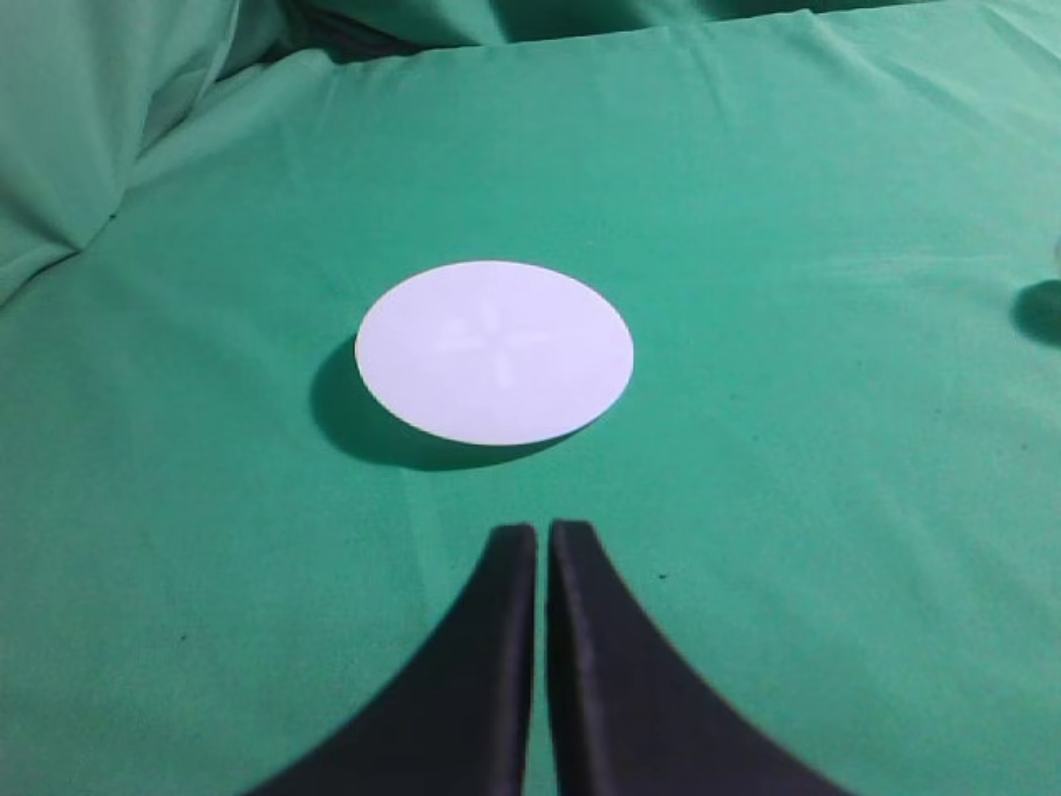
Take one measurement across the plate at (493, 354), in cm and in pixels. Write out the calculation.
Real size ≈ 11.8 cm
Edge pixels: (355, 353), (634, 353)
Apparent size = 634 − 355 = 279 px
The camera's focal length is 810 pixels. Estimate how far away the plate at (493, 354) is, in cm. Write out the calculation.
Distance = focal length × real size ÷ apparent size = 810 × 11.8 ÷ 279 = 34.3 cm
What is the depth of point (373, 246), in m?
0.435
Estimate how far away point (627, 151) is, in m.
0.496
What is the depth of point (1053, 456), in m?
0.286
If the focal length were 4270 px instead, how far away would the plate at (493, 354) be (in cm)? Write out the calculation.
Distance = focal length × real size ÷ apparent size = 4270 × 11.8 ÷ 279 = 180.6 cm
